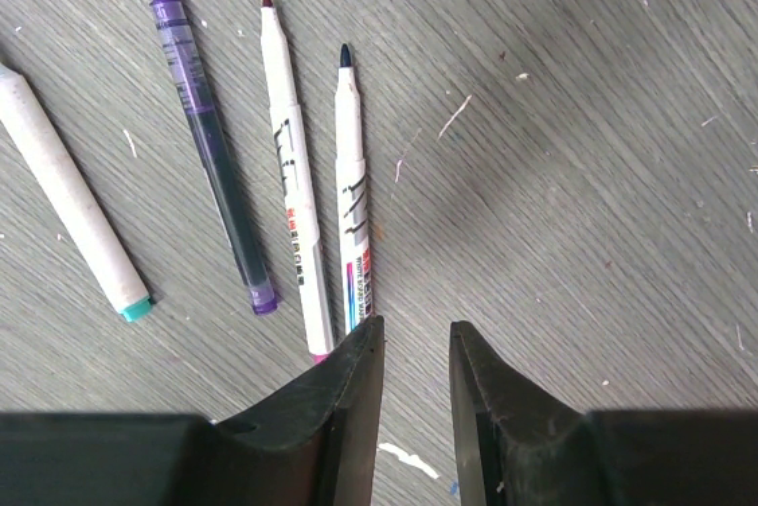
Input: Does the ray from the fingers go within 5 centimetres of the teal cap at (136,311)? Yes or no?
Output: No
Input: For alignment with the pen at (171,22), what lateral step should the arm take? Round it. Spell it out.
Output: Left by eight centimetres
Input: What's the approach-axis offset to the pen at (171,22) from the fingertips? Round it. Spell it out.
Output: Eight centimetres
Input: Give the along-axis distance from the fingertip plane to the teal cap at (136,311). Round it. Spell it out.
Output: Four centimetres
